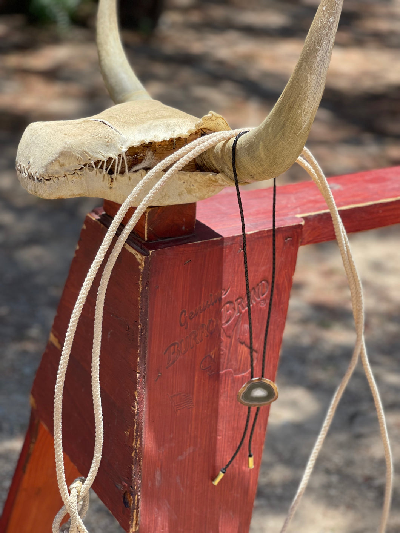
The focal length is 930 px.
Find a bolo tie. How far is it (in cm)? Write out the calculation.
Position in the image: (260, 384)
Edges: (244, 131), (250, 467)
Apparent size = sqrt((250 - 244)^2 + (467 - 131)^2) = 336 px
Real size: about 46.0 cm
Distance = focal length * real size / apparent size = 930 * 46.0 / 336 = 127.3 cm
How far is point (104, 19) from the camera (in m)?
1.33
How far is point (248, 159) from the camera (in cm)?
109.8
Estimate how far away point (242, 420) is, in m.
1.34
